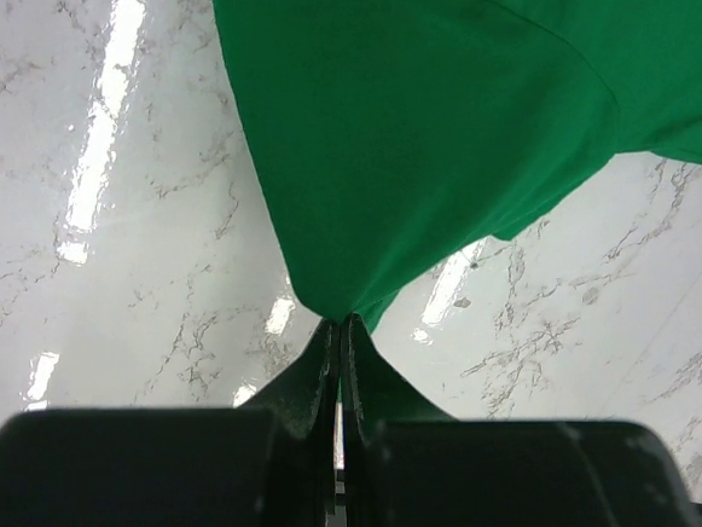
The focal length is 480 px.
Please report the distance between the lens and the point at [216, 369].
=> I'd say 25.6 cm.
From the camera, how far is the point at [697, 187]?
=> 29.0 cm from the camera.
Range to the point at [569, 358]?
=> I'd estimate 32.8 cm.
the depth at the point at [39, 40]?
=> Approximately 17.3 cm.
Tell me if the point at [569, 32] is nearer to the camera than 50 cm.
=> yes
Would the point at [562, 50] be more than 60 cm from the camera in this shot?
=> no
